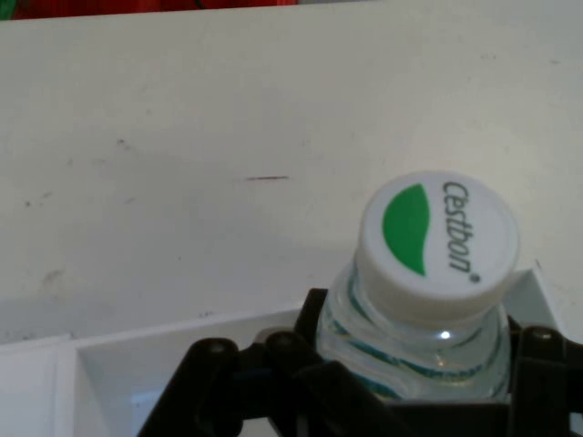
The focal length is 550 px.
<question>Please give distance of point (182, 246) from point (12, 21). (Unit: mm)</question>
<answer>262 mm.</answer>
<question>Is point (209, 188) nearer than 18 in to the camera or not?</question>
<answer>Yes.</answer>
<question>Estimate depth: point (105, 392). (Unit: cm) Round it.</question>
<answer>25 cm.</answer>
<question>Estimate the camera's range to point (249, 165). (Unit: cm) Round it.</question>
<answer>36 cm.</answer>
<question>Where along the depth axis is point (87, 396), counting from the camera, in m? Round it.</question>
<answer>0.23 m.</answer>
